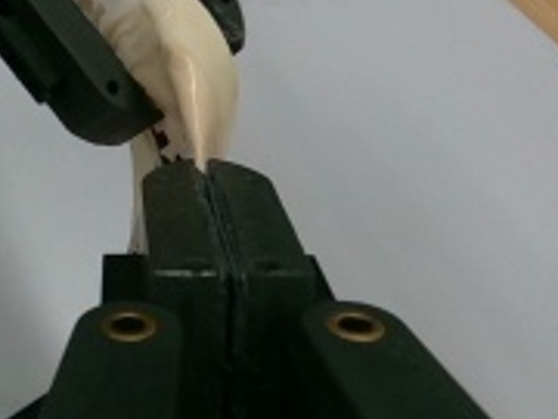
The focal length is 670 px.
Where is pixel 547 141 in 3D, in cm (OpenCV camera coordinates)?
(14.8, -4.0, 41.6)

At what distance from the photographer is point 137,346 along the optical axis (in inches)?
2.63

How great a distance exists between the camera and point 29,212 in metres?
0.314

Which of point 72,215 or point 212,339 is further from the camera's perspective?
point 72,215

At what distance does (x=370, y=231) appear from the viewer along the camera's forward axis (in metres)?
0.352

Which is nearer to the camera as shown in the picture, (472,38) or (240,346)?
(240,346)

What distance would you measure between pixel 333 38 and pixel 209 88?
0.333 m

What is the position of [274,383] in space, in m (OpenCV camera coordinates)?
(-0.001, 0.020, 0.082)

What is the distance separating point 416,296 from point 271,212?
0.253 meters

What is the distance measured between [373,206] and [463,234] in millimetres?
45

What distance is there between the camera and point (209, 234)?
89mm

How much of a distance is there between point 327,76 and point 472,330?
0.167 m

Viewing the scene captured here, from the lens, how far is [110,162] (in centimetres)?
34.2

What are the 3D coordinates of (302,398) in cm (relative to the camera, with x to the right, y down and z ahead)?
(0.2, 2.1, 7.7)

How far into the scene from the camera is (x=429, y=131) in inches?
15.83

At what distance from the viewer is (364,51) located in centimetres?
43.3

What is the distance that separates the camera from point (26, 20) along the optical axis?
131 mm

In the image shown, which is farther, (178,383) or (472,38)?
(472,38)

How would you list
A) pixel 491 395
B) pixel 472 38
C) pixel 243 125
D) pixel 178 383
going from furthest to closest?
pixel 472 38 → pixel 243 125 → pixel 491 395 → pixel 178 383

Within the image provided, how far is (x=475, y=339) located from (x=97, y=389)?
29.1 centimetres

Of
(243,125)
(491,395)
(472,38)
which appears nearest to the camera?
(491,395)

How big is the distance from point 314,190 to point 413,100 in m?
0.097

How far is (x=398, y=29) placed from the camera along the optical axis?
1.480 ft
